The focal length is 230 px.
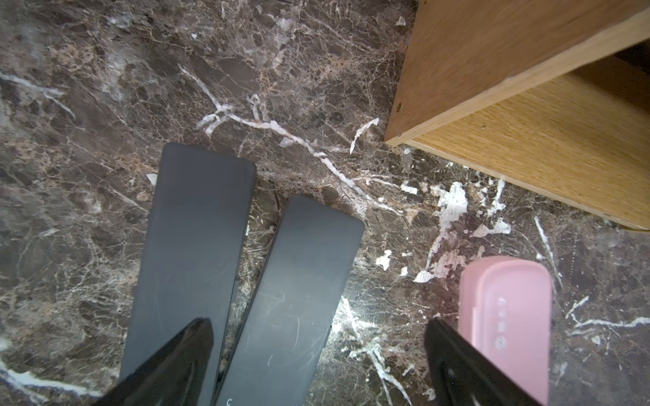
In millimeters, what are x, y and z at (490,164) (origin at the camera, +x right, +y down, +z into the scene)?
(162, -33, 213)

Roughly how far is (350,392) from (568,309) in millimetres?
263

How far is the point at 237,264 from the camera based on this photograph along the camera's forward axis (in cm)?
17.9

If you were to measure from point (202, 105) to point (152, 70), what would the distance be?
0.146 feet

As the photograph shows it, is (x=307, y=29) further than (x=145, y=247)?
Yes

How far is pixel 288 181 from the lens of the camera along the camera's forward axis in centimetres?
20.5

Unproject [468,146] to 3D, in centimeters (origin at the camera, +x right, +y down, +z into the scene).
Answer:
(13.8, -4.8, 20.9)

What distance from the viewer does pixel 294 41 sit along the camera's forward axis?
203 millimetres

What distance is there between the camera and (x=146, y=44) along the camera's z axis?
0.18m

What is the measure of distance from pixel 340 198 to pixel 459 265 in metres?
0.14

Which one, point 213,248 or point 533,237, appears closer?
point 213,248

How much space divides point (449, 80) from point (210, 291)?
0.696 ft

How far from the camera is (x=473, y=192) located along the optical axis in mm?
235

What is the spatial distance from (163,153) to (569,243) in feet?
1.36

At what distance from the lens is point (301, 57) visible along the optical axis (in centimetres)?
20.4

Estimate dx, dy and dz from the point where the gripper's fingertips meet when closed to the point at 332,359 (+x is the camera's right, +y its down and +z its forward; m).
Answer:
(0.014, 0.089, 0.121)

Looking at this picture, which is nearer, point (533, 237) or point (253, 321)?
point (253, 321)

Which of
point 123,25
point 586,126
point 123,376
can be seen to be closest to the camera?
point 123,376

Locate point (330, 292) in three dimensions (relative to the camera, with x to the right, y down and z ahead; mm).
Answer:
(10, 69, 187)

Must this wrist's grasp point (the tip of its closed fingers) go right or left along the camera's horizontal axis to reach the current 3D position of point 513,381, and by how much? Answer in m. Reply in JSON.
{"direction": "right", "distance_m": 0.054}

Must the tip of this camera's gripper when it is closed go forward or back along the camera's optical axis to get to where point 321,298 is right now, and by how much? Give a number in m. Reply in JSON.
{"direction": "forward", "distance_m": 0.091}

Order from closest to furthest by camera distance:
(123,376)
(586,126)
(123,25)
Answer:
1. (123,376)
2. (123,25)
3. (586,126)

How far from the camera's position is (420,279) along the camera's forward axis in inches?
8.97

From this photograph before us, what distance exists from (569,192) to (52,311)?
47.5 centimetres

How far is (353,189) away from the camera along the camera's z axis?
0.21 meters

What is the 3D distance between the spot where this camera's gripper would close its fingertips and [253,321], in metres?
0.10

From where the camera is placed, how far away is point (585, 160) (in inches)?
9.09
